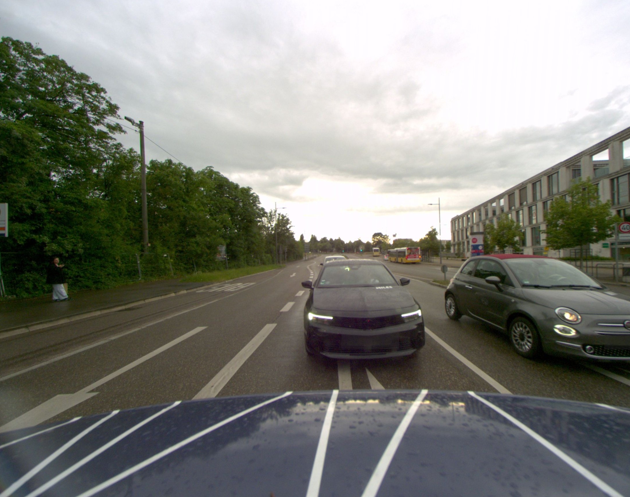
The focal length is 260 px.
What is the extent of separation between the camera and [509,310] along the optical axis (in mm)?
3798

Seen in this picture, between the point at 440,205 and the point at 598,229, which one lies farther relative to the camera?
the point at 440,205

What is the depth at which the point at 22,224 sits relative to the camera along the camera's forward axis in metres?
12.5

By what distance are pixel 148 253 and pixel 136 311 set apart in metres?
11.8

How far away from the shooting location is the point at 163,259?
20963mm

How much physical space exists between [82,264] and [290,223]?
52438 millimetres

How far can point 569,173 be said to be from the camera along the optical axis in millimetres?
36142

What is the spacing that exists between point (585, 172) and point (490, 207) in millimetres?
29455

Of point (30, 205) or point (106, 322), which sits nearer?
point (106, 322)

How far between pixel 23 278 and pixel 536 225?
2386 inches

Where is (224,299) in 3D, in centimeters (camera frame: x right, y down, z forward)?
(-393, 227, 1195)

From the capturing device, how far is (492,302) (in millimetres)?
4210

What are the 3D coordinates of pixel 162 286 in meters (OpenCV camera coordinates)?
(-8.84, 2.31, 16.29)

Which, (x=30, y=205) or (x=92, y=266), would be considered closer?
(x=30, y=205)

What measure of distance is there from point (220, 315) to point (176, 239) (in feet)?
67.4

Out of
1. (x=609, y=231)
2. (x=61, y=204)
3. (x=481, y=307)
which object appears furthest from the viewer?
(x=609, y=231)

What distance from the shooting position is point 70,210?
41.8ft

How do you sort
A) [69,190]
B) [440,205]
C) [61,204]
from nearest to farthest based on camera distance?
1. [61,204]
2. [69,190]
3. [440,205]

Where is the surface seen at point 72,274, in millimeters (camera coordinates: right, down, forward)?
(-11880, 1313, 14112)

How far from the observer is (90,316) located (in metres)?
8.84

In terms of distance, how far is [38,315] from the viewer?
8.90 metres

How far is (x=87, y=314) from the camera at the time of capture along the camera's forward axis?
29.5ft

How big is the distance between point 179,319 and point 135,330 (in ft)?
3.87
